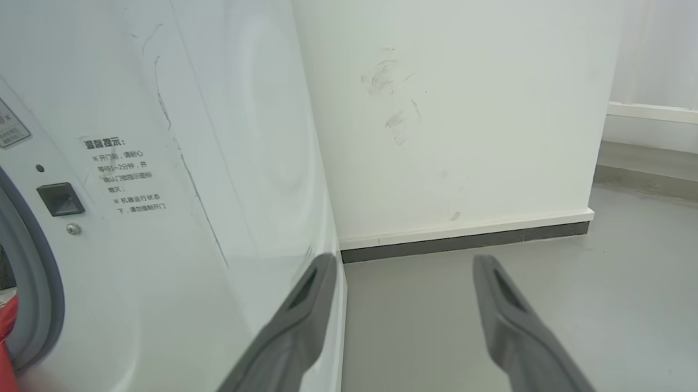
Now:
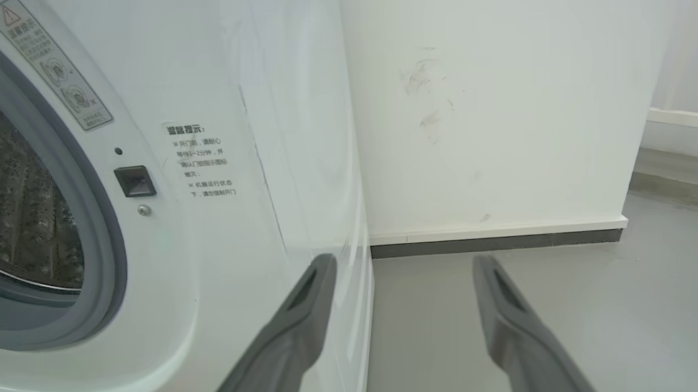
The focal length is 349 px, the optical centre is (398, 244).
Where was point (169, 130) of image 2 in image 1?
[87, 144]
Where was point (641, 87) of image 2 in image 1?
[600, 82]
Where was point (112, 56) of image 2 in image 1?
[19, 68]
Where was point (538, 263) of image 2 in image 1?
[509, 259]
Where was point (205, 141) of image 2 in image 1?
[126, 154]
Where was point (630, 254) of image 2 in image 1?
[598, 246]
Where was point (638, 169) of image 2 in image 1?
[602, 162]
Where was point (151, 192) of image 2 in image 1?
[79, 209]
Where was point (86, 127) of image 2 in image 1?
[3, 144]
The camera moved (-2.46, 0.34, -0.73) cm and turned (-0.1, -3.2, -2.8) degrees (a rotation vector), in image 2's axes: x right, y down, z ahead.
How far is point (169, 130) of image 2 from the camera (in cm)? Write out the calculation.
In image 1: (87, 144)
Lens distortion: too large to triangulate
Depth ≈ 20.9 cm
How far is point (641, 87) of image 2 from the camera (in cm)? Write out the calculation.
In image 1: (600, 82)
Lens distortion: small
Without the rotation = (600, 82) rotated by (0.1, 3.2, 2.8) degrees = (635, 86)
Parallax in x = 635 - 641 = -6 px, too small to triangulate
Depth ≈ 77.4 cm
